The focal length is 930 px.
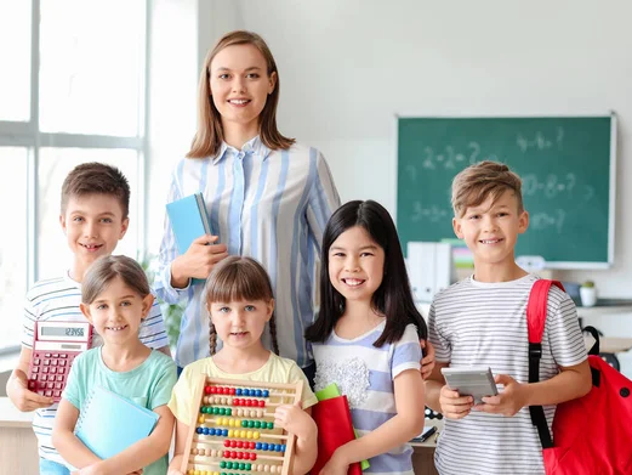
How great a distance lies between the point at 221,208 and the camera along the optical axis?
2224 mm

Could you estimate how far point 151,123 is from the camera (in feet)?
21.1

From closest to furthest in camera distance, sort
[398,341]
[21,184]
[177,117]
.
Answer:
[398,341] → [21,184] → [177,117]

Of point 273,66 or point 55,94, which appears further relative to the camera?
point 55,94

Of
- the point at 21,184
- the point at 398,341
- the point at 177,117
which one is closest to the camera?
the point at 398,341

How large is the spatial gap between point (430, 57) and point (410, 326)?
5.17 meters

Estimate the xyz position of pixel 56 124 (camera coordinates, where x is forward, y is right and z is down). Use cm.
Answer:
(530, -147, -64)

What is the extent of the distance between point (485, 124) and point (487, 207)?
528 cm

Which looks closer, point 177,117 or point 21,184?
point 21,184

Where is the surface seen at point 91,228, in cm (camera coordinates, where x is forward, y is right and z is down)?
(234, -56, -2)

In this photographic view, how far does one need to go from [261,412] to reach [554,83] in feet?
18.2

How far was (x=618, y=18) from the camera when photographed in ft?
21.5

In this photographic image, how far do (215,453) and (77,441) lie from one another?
12.8 inches

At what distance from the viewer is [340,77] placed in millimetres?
7291

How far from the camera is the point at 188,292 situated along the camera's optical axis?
2.24m

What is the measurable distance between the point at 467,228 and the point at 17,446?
149 cm

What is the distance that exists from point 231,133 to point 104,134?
12.7 ft

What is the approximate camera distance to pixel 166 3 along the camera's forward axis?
20.6 ft

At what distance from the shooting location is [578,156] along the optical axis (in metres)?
7.22

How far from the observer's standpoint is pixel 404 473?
6.90 feet

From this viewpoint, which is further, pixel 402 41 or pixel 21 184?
pixel 402 41

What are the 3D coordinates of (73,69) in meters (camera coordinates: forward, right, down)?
(5.50, -1.43, -0.99)

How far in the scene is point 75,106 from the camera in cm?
555
